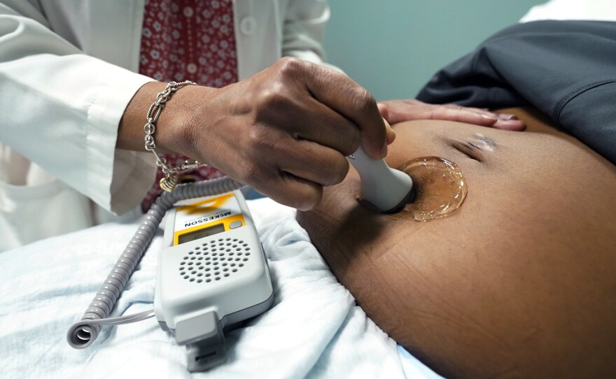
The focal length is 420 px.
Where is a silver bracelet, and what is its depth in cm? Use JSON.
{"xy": [152, 146], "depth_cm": 28.0}
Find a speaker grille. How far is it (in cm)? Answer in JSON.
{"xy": [214, 260], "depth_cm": 23.1}
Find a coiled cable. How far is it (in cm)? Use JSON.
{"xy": [132, 258], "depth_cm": 27.6}
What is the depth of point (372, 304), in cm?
22.9
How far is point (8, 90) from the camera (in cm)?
29.9
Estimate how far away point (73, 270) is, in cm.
27.3
